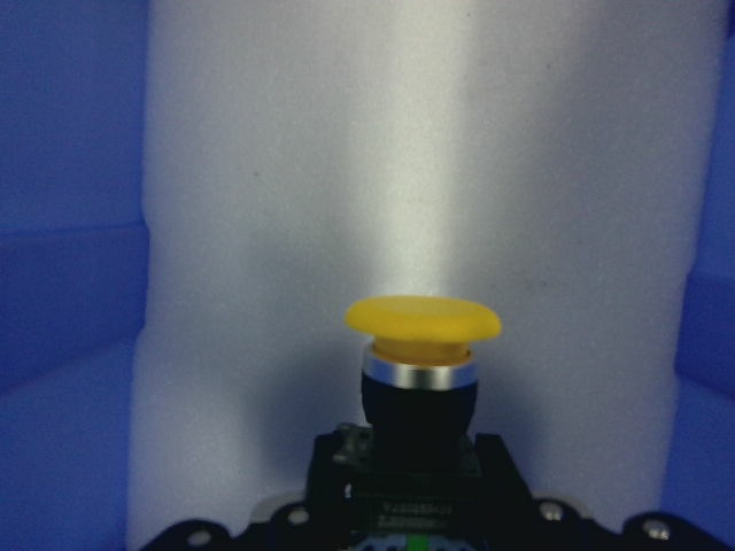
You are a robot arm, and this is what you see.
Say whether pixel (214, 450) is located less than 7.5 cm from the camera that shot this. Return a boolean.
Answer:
False
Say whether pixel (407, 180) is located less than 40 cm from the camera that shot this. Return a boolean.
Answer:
True
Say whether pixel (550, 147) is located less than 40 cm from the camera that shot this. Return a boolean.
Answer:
True
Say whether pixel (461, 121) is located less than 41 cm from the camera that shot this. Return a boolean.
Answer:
True
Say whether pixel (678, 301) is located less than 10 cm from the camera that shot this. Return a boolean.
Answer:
False
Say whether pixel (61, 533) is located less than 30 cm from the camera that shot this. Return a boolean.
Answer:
True
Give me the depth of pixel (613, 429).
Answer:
I'd say 17.5 cm.
